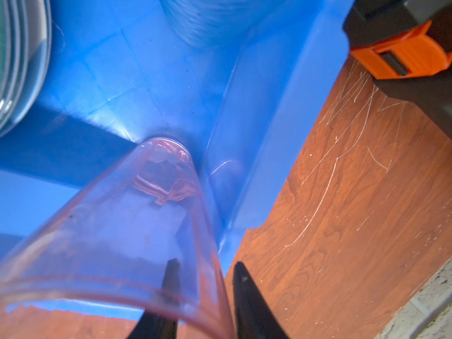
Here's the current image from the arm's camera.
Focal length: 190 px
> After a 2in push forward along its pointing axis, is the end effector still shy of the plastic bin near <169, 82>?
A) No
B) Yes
B
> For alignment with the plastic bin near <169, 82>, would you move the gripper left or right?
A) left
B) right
A
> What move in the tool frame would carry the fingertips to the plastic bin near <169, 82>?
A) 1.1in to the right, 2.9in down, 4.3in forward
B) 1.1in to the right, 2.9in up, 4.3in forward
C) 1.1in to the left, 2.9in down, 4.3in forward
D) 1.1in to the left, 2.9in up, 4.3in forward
D
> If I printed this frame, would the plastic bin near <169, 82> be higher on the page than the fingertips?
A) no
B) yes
B
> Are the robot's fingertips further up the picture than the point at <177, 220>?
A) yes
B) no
B
